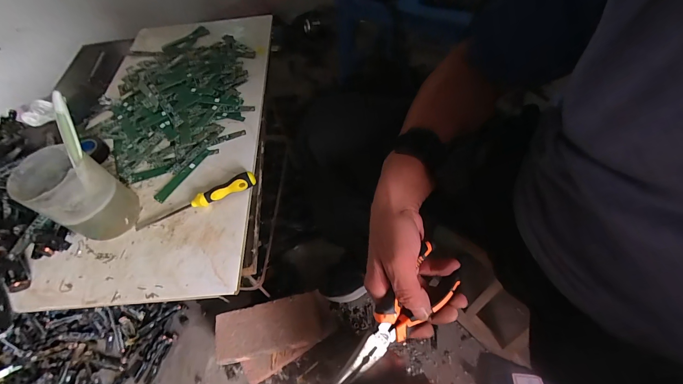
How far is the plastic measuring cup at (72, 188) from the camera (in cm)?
36.8
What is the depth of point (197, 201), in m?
0.39
